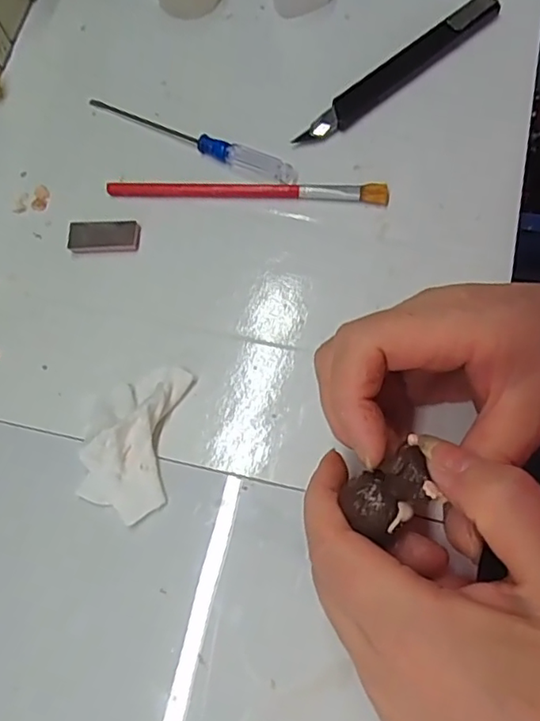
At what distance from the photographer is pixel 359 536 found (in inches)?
7.62

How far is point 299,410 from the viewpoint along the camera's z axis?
0.266 metres

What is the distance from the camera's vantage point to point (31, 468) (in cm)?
26.9

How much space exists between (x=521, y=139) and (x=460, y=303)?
163 millimetres

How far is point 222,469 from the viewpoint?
0.854ft

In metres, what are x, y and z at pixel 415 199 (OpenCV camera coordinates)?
(0.075, -0.082, 0.299)

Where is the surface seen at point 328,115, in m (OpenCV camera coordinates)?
(0.032, -0.131, 0.316)

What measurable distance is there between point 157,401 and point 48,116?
0.187 metres

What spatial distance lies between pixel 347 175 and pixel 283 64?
0.291 ft

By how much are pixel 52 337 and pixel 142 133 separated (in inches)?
4.85

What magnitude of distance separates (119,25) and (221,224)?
0.516ft

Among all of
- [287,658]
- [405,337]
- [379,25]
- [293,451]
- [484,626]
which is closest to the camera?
[484,626]

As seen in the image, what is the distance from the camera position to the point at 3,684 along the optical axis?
23.4 centimetres

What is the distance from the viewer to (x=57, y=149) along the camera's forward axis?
32.8 centimetres

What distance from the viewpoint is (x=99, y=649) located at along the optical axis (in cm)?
23.8

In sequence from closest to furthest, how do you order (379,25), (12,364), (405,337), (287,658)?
1. (405,337)
2. (287,658)
3. (12,364)
4. (379,25)

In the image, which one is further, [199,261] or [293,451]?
[199,261]

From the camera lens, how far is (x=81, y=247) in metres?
0.299

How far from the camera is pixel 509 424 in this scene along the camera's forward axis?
198mm

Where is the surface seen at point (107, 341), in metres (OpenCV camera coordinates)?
(-0.077, -0.009, 0.286)

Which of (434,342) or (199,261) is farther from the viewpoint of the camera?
(199,261)

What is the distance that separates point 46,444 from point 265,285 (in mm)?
125
